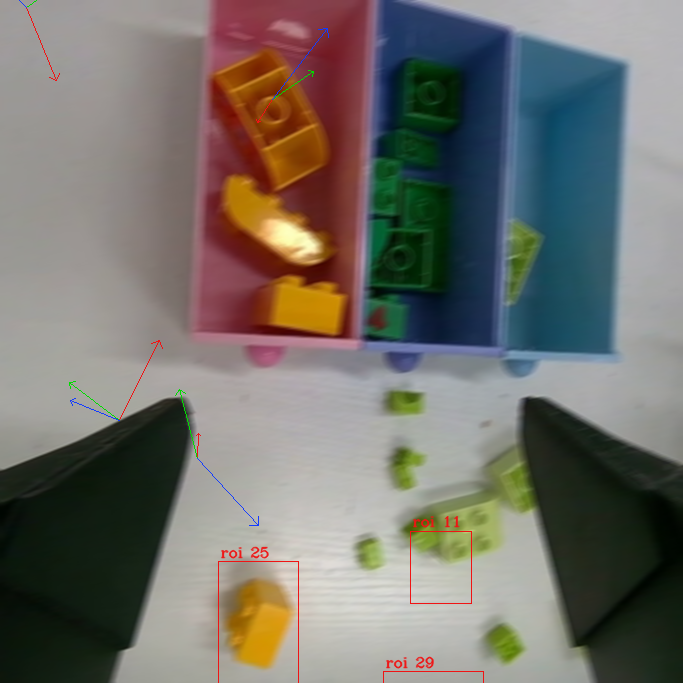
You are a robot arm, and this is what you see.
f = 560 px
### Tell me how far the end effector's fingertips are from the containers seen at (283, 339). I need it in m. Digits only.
0.098

